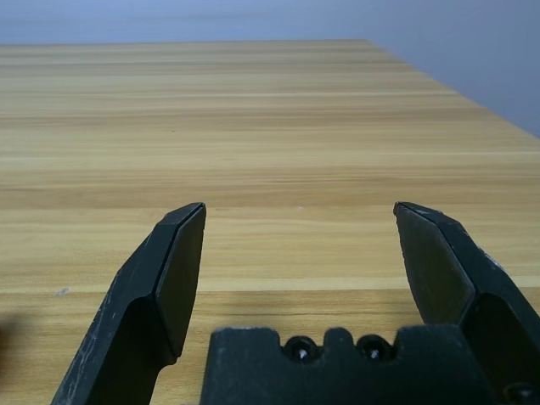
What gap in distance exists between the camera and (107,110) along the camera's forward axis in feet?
1.460

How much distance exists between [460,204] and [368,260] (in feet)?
0.340

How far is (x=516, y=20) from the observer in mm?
748

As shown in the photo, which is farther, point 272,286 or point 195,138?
point 195,138

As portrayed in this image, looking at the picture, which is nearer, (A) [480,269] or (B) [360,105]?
(A) [480,269]

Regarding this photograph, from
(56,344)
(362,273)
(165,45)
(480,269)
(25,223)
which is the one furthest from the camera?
(165,45)

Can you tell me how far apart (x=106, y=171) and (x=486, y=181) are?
326mm

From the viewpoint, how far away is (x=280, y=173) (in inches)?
11.39

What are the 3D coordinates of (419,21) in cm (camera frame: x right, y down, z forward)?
(34.6, -41.8, 76.5)

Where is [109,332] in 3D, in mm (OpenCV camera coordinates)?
(-33, 27, 69)

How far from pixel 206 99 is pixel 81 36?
0.533m

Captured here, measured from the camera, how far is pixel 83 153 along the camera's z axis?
0.326 meters

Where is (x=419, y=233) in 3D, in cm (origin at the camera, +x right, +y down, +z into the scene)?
(4.8, 1.0, 10.6)

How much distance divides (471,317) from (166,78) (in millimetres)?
635

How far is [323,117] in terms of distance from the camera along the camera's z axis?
42.6 centimetres

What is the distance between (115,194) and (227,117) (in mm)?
204

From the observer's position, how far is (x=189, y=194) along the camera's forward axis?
0.852 feet

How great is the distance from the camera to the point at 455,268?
3.35 inches

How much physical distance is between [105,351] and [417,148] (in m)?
0.339

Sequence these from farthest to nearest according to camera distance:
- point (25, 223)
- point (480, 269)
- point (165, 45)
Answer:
point (165, 45) > point (25, 223) > point (480, 269)

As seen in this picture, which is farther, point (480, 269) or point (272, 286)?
point (272, 286)

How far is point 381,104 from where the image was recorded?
474mm

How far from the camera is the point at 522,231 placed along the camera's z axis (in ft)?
0.711
